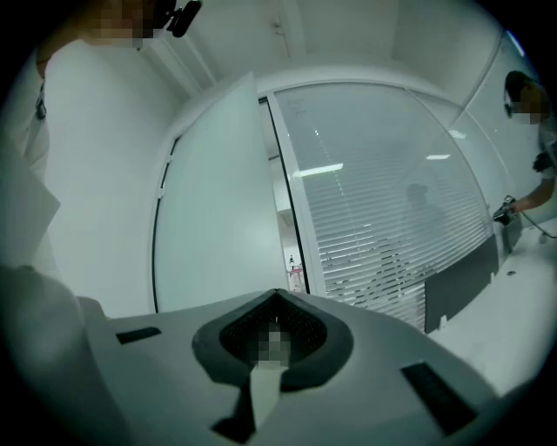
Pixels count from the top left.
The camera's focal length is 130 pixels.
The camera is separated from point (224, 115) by 82 cm.
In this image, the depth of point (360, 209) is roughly 46 cm.
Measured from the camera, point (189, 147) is 81 cm away.
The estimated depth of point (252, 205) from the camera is 57 cm.
